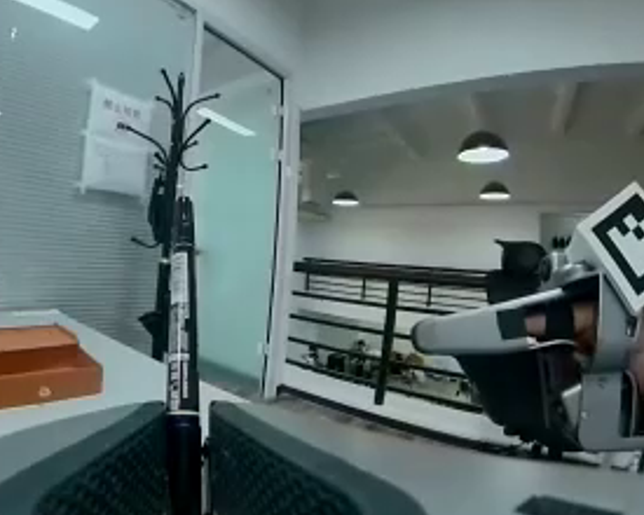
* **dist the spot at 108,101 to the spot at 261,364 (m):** 2.04
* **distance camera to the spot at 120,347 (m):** 0.83
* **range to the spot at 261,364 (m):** 2.57
